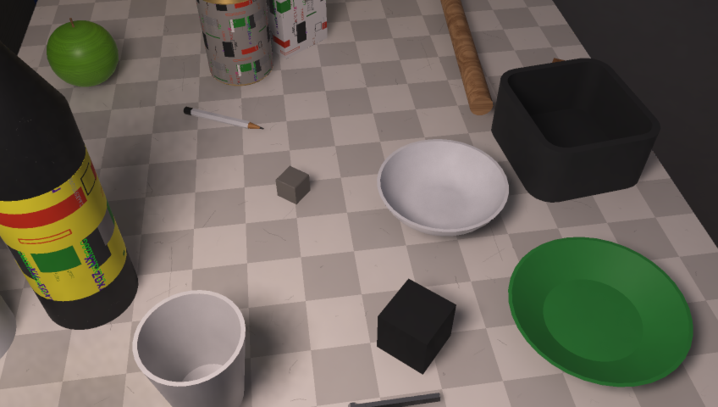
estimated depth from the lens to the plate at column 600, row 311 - 21.3 inches.
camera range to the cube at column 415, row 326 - 19.2 inches.
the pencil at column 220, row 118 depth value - 27.9 inches.
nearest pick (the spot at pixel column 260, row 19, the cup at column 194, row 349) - The cup at column 194, row 349.
